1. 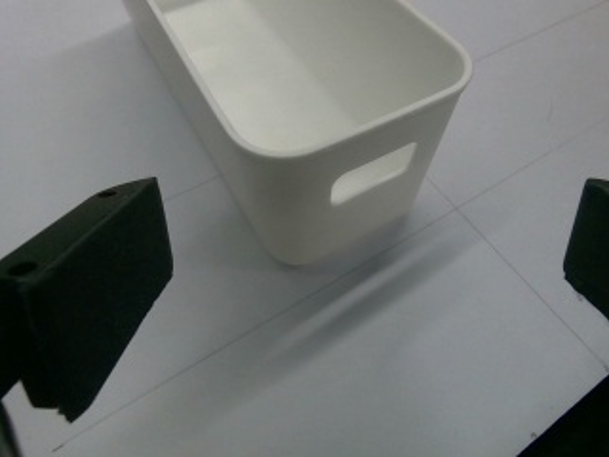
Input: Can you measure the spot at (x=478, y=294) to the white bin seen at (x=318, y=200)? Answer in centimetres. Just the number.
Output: 10.2
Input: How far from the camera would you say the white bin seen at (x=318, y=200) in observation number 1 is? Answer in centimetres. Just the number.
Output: 16.0
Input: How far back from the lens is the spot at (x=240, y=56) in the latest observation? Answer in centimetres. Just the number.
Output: 30.2
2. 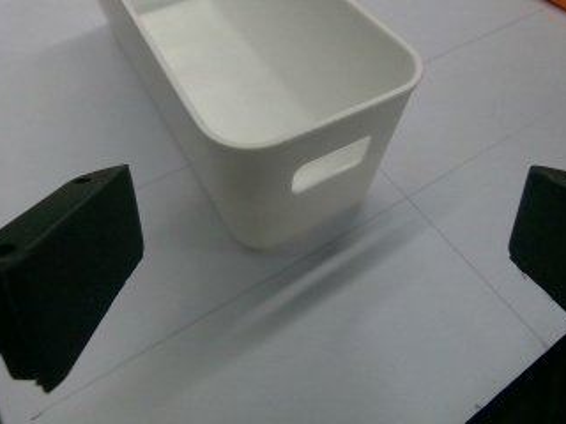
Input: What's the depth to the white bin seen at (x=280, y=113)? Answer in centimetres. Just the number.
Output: 26.9
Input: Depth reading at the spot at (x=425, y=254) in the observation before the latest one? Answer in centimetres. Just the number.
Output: 21.5
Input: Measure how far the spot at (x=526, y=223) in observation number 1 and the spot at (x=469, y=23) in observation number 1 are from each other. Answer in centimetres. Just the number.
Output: 18.9
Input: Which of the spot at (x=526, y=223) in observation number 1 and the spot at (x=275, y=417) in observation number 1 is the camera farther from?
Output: spot at (x=526, y=223) in observation number 1
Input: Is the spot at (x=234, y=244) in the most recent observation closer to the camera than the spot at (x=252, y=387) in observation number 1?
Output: Nope
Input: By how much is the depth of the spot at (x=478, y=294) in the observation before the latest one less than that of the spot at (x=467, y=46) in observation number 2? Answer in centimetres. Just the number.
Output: 11.5
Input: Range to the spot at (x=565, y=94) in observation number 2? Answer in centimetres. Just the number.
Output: 28.5
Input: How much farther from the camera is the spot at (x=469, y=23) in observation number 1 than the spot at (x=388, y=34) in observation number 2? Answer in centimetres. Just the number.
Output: 15.3
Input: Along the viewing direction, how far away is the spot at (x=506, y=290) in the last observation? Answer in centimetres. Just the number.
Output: 20.2
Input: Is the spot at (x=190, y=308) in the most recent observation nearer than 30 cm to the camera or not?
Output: Yep
